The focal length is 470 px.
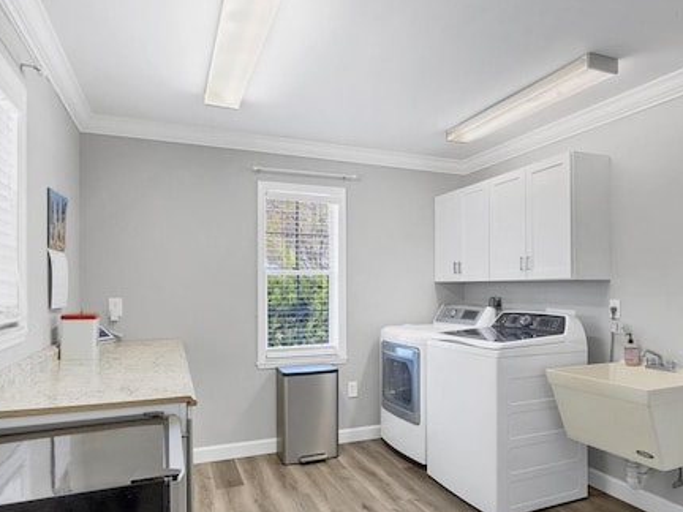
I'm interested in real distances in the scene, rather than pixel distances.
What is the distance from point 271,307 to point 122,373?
195 cm

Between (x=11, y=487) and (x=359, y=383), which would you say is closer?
(x=11, y=487)

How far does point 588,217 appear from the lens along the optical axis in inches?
115

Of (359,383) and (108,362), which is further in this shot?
(359,383)

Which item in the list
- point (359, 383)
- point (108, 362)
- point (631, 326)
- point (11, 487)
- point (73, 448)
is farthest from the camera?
point (359, 383)

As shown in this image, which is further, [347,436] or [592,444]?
[347,436]

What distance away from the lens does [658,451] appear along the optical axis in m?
2.12

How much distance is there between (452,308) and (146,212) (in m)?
2.58

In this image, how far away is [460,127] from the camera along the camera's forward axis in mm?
3420

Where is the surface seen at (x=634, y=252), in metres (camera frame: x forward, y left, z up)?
(2.82, -1.79, 0.02)

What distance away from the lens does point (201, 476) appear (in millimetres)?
3263

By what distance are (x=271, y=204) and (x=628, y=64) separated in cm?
260

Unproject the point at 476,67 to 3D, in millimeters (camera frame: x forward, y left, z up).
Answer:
(2586, -735, 1016)

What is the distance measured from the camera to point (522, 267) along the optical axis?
3.26 meters

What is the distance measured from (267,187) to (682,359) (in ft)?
9.91

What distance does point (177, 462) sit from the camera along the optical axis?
3.85 ft

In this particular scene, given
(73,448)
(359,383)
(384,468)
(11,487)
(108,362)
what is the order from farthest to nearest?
1. (359,383)
2. (384,468)
3. (108,362)
4. (73,448)
5. (11,487)

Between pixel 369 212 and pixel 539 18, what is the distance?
225 centimetres

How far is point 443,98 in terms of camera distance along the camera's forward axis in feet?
9.92

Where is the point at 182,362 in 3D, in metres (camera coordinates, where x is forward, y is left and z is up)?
(2.28, 0.77, -0.52)

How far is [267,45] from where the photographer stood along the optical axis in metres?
2.39

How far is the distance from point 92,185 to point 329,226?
1817 mm

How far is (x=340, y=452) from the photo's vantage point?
12.2ft
